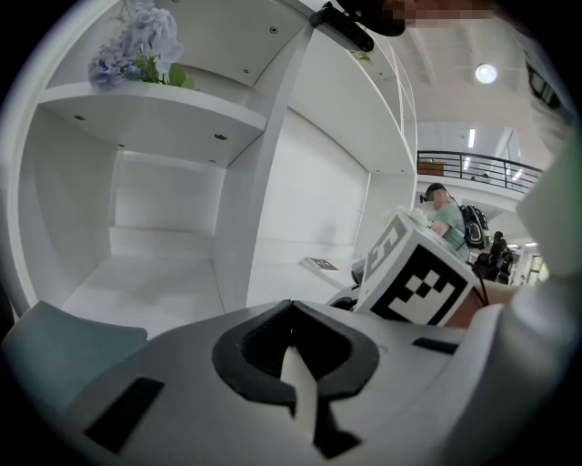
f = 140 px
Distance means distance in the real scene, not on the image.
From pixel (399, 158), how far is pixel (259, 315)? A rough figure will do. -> About 0.70 metres.
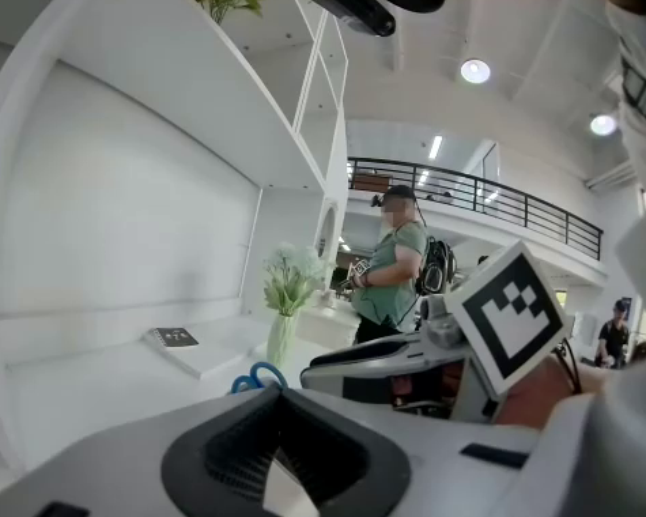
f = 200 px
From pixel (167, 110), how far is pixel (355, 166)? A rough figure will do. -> About 4.74 metres.
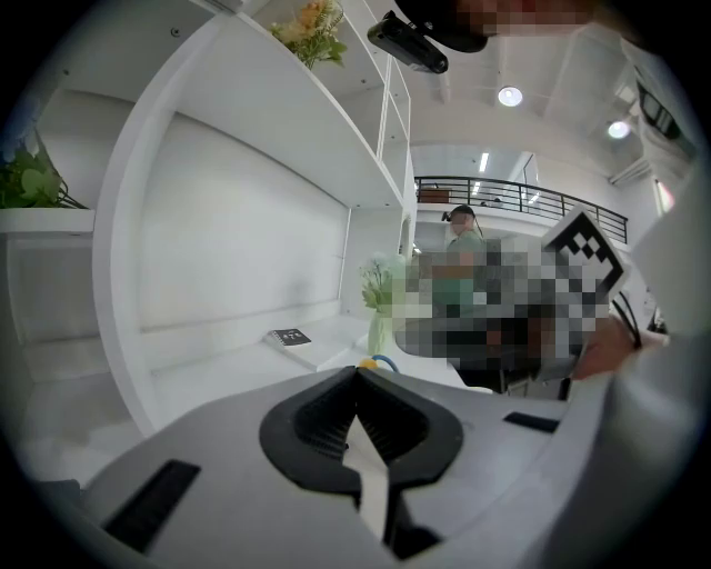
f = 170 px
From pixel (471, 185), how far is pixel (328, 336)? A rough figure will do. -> About 5.11 metres.
